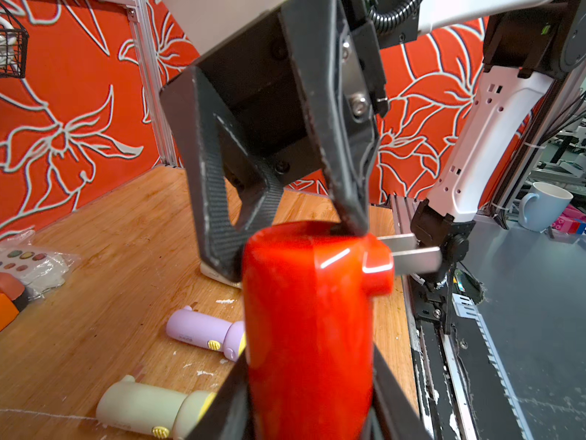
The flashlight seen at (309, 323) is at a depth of 5.7cm.
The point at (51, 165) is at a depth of 55.7cm.
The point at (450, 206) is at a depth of 35.1cm.
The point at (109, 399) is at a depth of 27.6cm.
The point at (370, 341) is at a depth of 6.4cm.
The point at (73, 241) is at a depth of 50.9cm.
